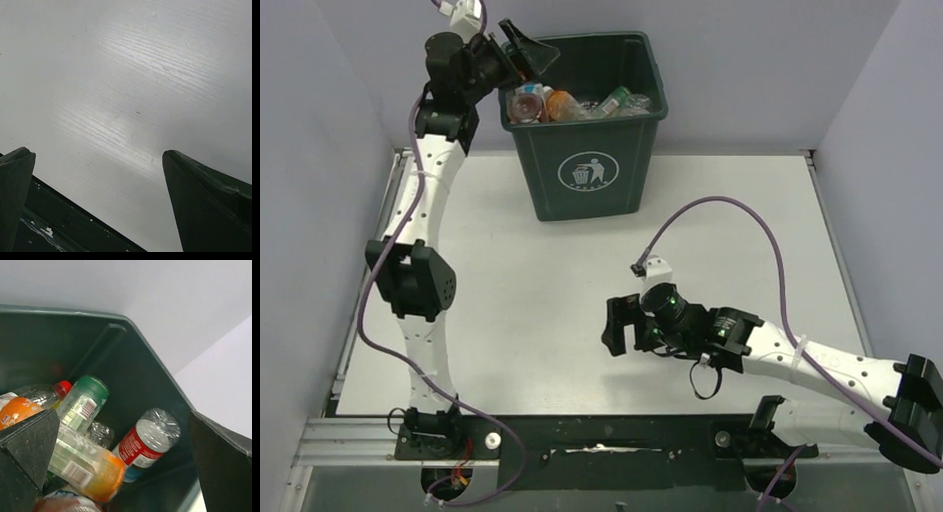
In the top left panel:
The distance from the fingertips to the dark rail at (53, 210) is 20.0 cm.
